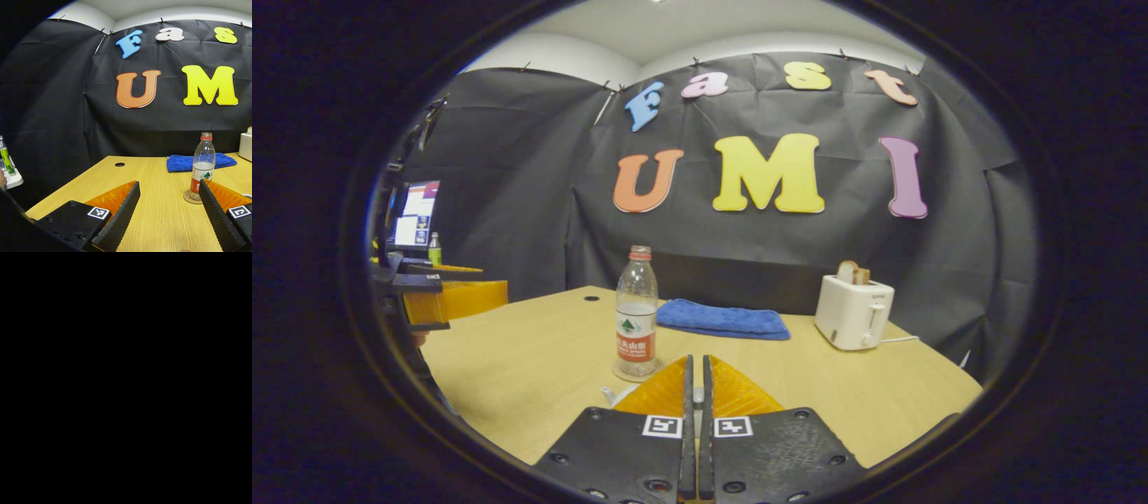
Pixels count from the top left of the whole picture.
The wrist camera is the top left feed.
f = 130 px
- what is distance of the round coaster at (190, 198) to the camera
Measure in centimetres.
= 24.3
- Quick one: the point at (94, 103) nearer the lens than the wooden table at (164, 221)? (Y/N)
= N.
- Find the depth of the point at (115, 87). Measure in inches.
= 31.1
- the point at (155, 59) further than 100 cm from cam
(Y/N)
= N.
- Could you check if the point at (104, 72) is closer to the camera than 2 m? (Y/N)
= Y.
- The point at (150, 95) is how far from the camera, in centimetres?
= 68.9
